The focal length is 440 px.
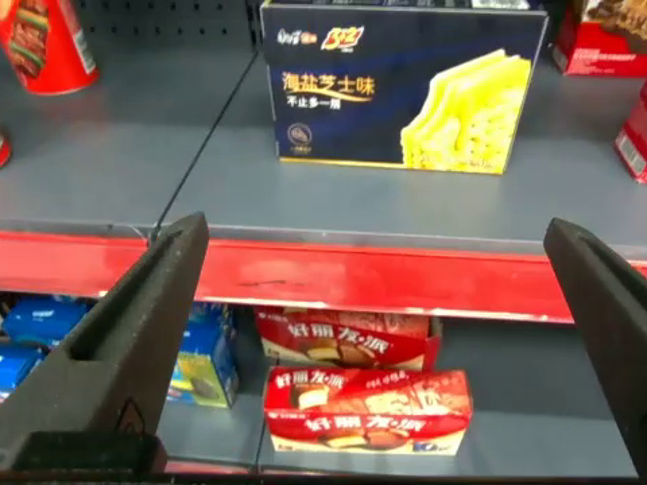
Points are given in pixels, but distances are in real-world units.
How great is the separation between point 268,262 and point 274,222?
25 mm

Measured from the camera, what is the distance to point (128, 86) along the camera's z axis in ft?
1.404

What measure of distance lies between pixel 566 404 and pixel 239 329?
0.496 meters

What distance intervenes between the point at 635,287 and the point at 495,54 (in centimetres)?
20.8

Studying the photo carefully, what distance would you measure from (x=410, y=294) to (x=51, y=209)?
0.779 ft

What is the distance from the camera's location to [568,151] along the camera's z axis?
332 millimetres

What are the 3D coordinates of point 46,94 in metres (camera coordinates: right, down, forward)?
(-0.256, -0.137, 0.422)

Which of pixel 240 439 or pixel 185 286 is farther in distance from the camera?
pixel 240 439

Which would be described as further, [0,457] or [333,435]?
[333,435]

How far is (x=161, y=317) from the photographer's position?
9.3cm

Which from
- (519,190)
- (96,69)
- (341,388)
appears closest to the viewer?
(519,190)

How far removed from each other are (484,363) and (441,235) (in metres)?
0.457

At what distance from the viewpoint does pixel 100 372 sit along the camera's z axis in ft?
0.244

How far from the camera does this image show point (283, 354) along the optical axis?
671 mm

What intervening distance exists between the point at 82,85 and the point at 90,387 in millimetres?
440

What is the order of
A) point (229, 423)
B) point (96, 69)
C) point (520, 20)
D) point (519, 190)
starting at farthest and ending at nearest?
point (229, 423) → point (96, 69) → point (519, 190) → point (520, 20)

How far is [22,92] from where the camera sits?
428 mm

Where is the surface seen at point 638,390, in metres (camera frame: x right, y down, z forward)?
(0.061, 0.029, 0.082)

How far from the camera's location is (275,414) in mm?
515

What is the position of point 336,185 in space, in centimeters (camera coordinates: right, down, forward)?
(0.9, -3.9, 30.5)

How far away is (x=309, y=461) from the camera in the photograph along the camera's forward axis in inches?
22.49

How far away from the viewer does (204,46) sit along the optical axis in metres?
0.485
